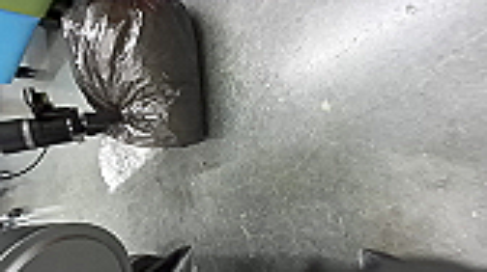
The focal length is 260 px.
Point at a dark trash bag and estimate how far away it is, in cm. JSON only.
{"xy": [131, 39], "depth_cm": 44.2}
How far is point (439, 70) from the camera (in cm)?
32.3
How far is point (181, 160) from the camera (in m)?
0.63
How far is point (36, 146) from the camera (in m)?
0.49
